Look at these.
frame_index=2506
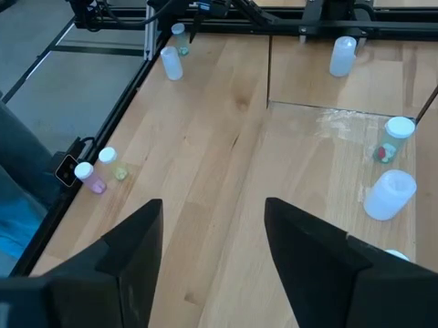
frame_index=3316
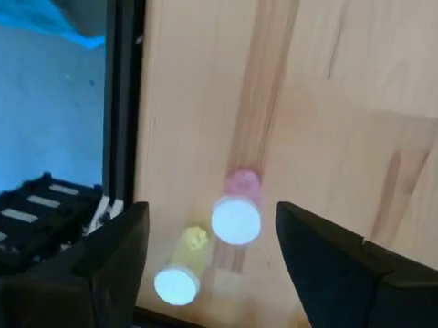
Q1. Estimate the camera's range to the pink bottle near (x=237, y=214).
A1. approx. 151 mm

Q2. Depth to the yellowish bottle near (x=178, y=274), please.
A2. approx. 167 mm

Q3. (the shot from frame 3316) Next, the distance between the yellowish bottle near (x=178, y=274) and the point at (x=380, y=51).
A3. approx. 171 mm

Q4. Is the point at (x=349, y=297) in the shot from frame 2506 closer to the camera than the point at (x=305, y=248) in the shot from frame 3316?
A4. yes

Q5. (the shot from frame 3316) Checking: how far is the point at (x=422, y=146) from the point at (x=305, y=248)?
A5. approx. 138 mm

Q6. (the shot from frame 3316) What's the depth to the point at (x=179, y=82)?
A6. approx. 203 mm

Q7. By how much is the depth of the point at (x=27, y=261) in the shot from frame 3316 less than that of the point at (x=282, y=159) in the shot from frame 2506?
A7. 135 mm

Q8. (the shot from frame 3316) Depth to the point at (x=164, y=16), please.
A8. approx. 192 mm

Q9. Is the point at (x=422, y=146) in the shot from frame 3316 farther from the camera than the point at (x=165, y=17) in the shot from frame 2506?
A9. no

